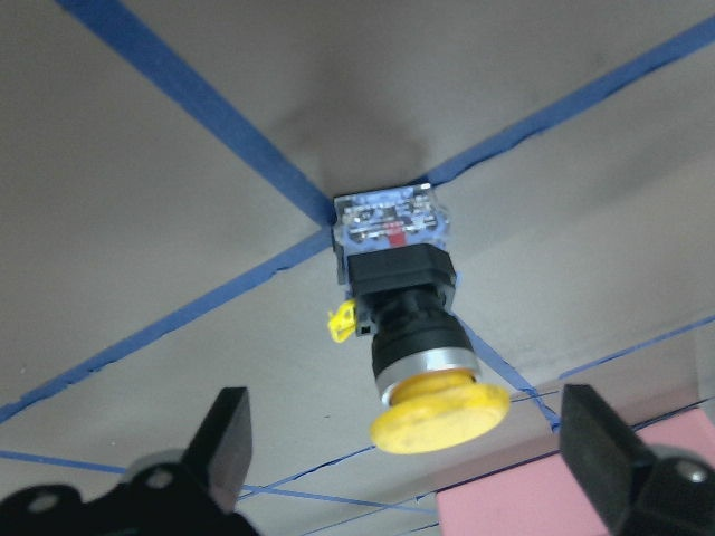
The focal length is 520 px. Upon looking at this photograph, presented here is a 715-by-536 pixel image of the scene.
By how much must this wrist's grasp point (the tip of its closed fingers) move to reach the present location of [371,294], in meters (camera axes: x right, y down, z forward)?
(-0.010, -0.031, -0.011)

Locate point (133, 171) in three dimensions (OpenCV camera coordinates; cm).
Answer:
(-7.0, -2.8, 15.7)

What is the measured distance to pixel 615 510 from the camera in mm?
80

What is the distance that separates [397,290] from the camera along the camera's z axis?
14.8cm

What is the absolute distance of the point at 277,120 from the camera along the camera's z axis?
153 mm

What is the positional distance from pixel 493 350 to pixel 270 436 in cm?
16.0

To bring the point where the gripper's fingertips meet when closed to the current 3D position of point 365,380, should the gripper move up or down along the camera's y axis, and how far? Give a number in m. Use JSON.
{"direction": "down", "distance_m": 0.029}

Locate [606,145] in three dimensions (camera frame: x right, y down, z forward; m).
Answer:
(0.087, -0.044, 0.189)

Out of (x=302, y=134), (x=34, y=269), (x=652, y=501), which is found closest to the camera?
(x=652, y=501)

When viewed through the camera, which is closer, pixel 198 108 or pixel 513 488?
pixel 198 108

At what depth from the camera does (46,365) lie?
0.760ft

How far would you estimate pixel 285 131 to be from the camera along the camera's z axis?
0.156 m

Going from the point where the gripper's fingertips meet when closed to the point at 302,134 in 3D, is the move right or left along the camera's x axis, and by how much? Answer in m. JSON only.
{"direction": "left", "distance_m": 0.031}

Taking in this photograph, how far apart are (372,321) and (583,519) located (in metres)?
0.483

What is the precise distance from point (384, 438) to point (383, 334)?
27mm

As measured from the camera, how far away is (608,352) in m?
0.353

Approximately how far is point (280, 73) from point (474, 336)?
196 mm

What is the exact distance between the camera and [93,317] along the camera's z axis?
210mm

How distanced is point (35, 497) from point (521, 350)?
276 mm

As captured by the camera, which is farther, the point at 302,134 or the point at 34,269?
the point at 34,269

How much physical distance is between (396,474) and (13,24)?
47.3 cm

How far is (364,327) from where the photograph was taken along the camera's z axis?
0.161 metres

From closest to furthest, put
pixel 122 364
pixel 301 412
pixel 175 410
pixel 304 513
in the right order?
pixel 122 364 → pixel 175 410 → pixel 301 412 → pixel 304 513

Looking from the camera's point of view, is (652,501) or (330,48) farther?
(330,48)

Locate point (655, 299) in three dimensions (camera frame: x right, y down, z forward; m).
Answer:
(0.167, 0.019, 0.301)

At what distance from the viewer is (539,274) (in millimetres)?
253

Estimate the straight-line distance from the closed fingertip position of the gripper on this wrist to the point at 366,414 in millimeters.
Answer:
209
